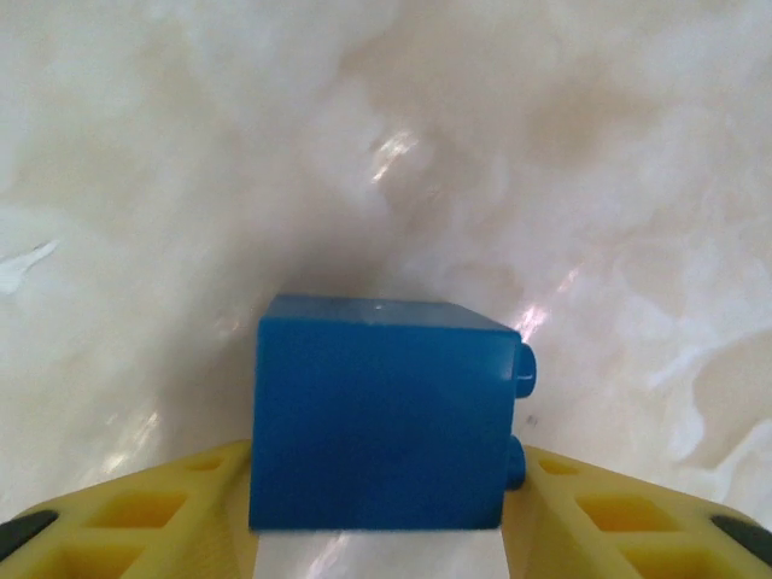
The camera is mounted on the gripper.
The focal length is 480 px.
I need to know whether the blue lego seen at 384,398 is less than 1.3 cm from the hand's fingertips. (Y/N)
N
